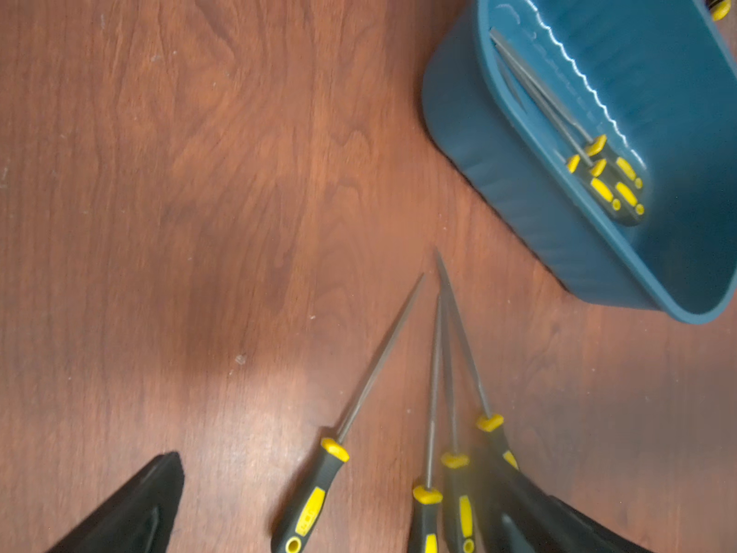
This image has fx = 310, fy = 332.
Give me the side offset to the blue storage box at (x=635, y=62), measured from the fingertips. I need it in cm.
Right by 22.7cm.
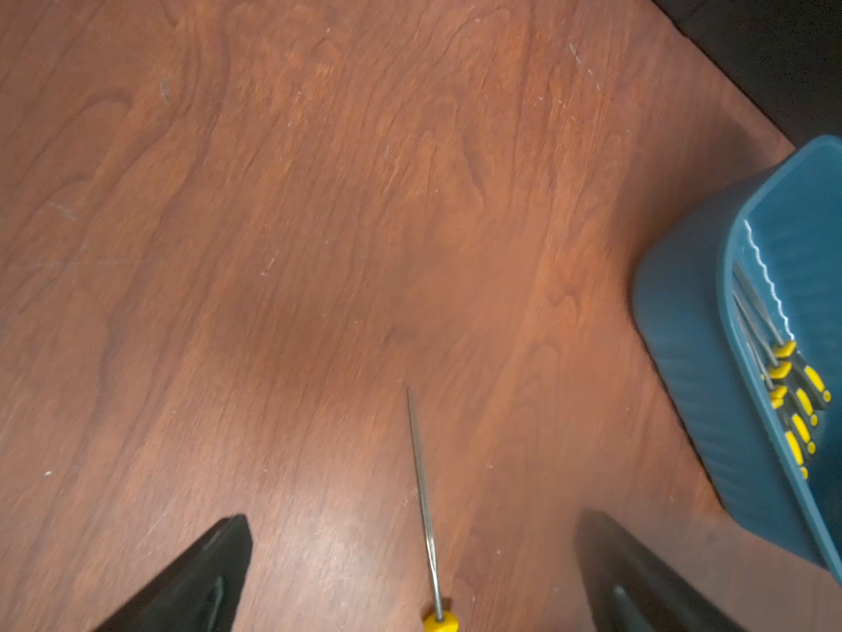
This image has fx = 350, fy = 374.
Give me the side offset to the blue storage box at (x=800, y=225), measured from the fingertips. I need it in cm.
Right by 27.9cm.
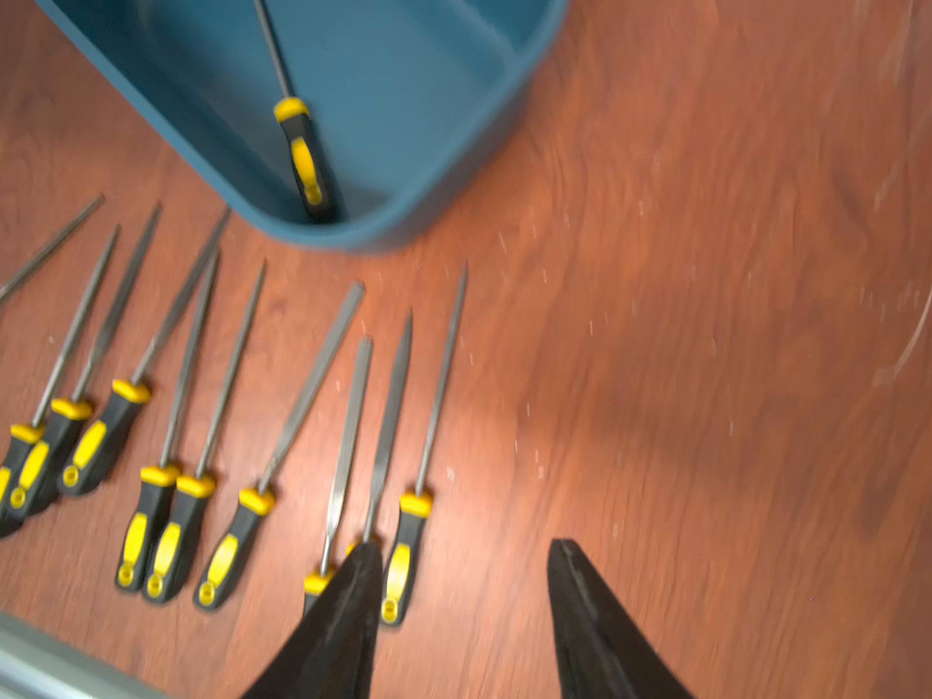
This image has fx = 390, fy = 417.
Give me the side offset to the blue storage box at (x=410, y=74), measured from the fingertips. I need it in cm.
Left by 3.6cm.
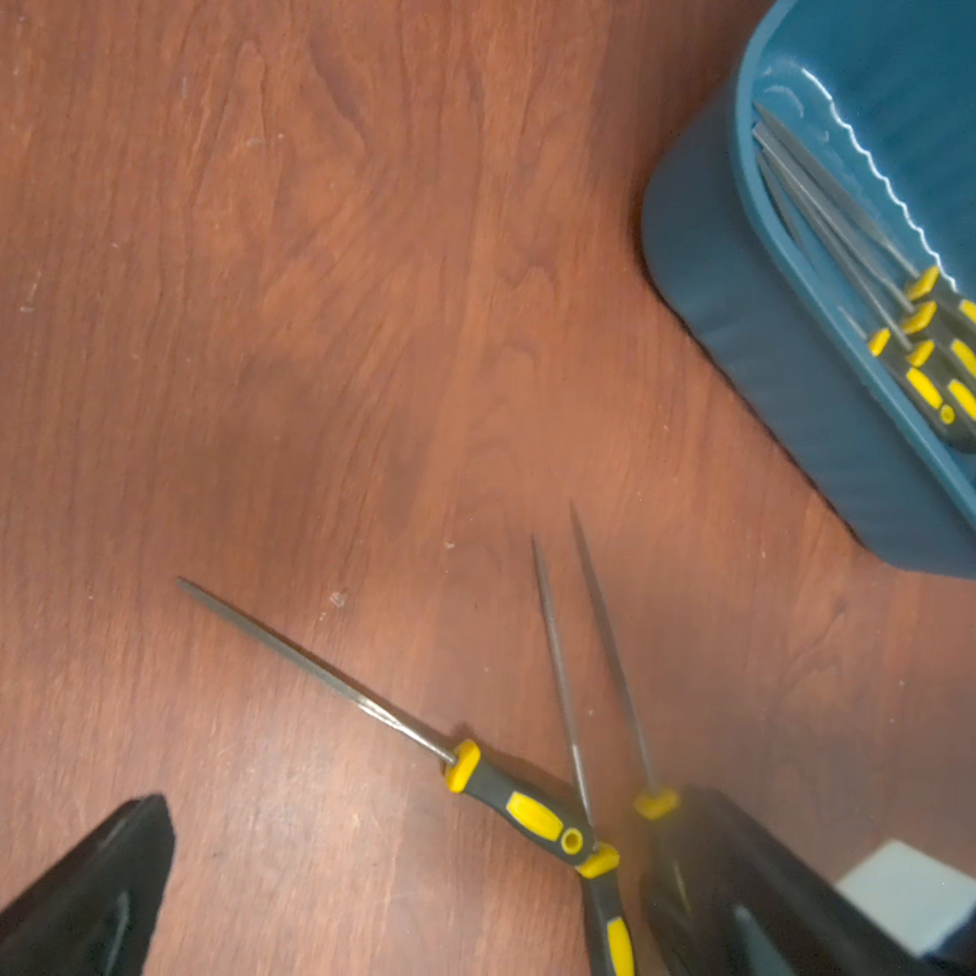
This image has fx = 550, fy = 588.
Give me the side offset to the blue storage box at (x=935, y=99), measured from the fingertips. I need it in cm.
Right by 22.4cm.
